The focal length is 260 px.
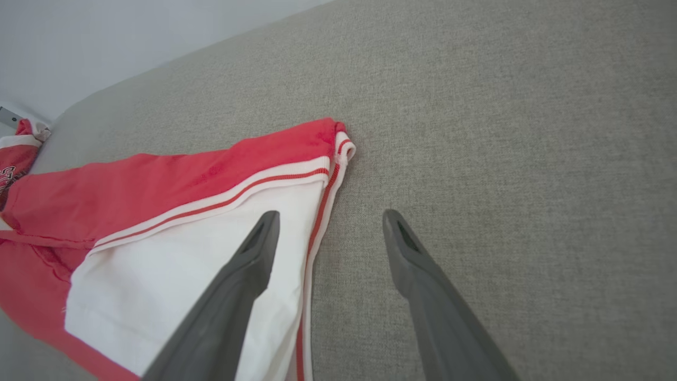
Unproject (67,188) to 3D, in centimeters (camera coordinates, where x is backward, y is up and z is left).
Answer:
(-24.1, 0.2, 26.1)

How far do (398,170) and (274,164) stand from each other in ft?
0.23

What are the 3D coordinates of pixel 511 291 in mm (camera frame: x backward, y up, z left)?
(-102, -41, -70)

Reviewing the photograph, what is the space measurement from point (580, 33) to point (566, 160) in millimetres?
95

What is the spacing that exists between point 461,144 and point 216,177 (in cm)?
15.3

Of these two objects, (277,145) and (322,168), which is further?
(277,145)

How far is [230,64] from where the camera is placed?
0.28 meters

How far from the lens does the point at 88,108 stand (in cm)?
40.0

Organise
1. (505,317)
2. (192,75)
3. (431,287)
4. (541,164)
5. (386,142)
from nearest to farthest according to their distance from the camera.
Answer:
(431,287)
(505,317)
(541,164)
(386,142)
(192,75)

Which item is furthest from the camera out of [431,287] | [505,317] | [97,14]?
[97,14]

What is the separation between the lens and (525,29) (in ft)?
0.53

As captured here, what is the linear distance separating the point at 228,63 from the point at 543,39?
0.28 metres

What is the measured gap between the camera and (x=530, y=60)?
14.8cm

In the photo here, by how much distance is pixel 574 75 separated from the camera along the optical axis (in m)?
0.14

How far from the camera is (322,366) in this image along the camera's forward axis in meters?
0.12

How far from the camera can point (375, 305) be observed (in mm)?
119

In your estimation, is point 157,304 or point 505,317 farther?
point 157,304

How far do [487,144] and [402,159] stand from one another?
4.4 cm

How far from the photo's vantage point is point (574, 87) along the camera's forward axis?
13.1 centimetres

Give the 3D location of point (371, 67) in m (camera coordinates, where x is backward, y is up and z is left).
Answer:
(-0.191, 0.091, -0.025)

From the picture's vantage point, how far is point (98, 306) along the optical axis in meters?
0.14

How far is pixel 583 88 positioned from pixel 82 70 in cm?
92.6

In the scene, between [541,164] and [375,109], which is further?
[375,109]
